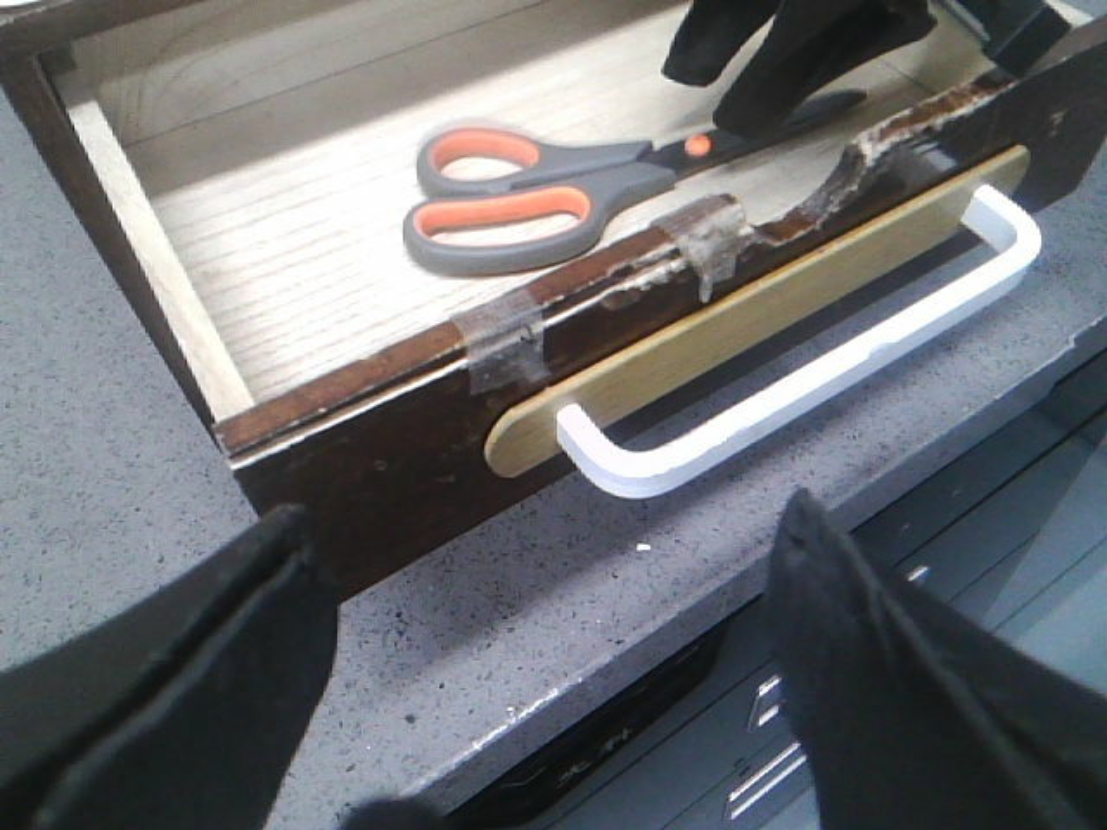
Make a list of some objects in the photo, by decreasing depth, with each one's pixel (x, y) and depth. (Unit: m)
1. wooden drawer: [243, 170], 0.339 m
2. orange and gray scissors: [594, 184], 0.315 m

